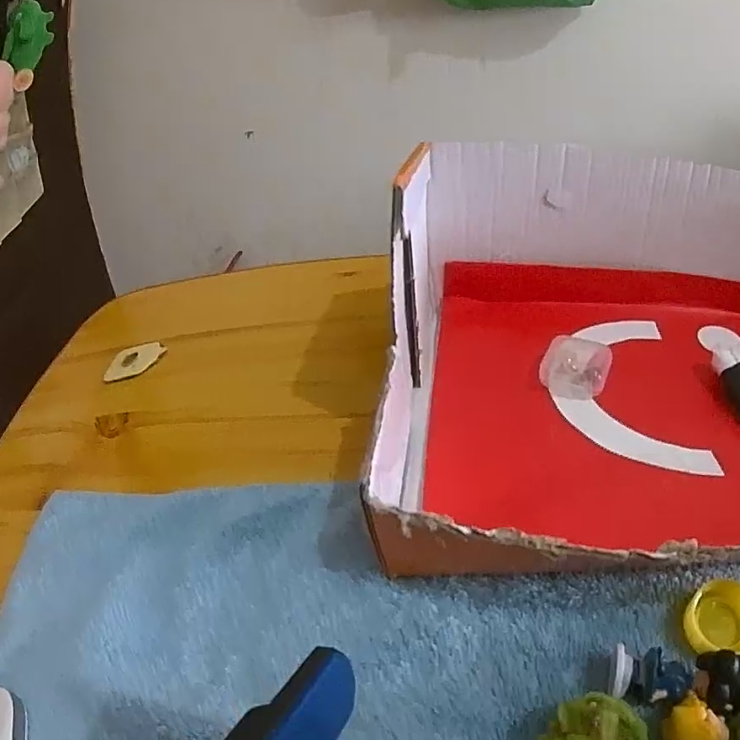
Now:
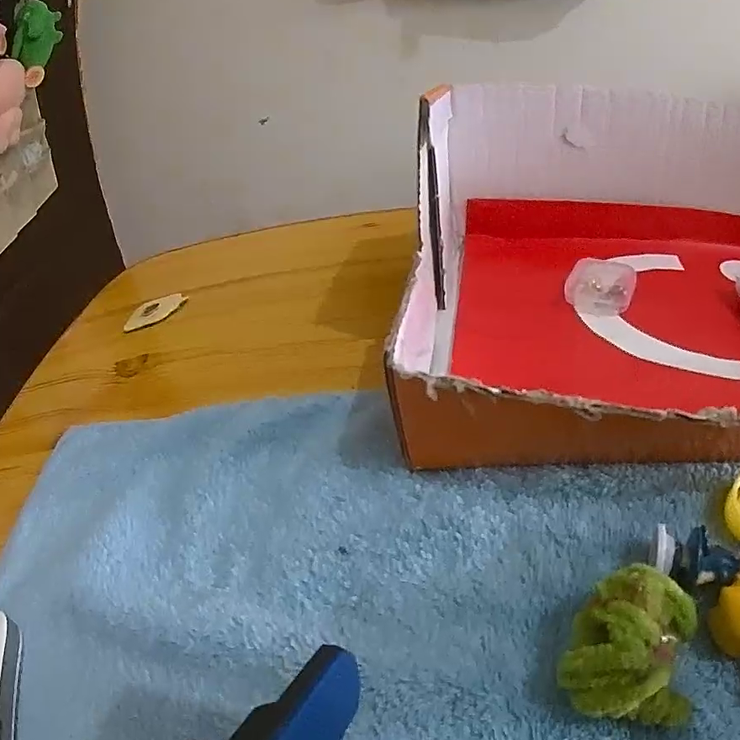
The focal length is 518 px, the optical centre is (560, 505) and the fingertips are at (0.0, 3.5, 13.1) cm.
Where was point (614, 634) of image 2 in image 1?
out of view
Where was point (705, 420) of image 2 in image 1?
[664, 558]
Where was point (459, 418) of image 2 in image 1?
[432, 548]
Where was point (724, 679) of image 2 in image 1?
out of view
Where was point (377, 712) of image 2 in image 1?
out of view
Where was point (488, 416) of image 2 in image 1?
[459, 548]
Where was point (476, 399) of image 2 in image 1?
[447, 536]
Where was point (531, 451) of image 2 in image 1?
[501, 567]
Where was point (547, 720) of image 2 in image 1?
out of view
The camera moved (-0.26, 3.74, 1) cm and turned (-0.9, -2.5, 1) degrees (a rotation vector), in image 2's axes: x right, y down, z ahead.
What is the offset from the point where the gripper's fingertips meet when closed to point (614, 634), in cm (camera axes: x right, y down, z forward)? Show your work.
Same point in image 1: out of view, so can't triangulate
Depth ≈ 11.7 cm
Right of the camera = (x - centre x) * depth / focal length = (614 - 560) * 11.7 / 518 = 1.2 cm
Down from the camera = (y - centre y) * depth / focal length = (634 - 505) * 11.7 / 518 = 2.9 cm
Offset = (right, down, depth) - fingertips = (1.2, 2.9, 11.7) - (0.0, 3.5, 13.1) = (1.2, -0.6, -1.4) cm
Between the fingers? yes
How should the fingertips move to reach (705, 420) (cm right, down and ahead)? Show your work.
Same point in image 1: (664, 558)
Lens distortion: small
Without the rotation = (664, 558) rotated by (0.9, 2.5, -1) degrees = (688, 548)
Disparity in y = 548 - 420 = 128 px
Pixels from centre = 548 - 505 = 43 px
Depth = (focal length * move down - pixels from centre * move ahead) / disparity = (518 * 3.74 - 43 * 1) / 128 = (1937.32 - 43) / 128 = 1894.32 / 128 = 14.8 cm
Right of the camera ≈ 4.3 cm
Down from the camera ≈ -2.5 cm
Offset = (right, down, depth) - fingertips = (4.3, -2.5, 14.8) - (0.0, 3.5, 13.1) = (4.3, -6.0, 1.7) cm
Between the fingers? no
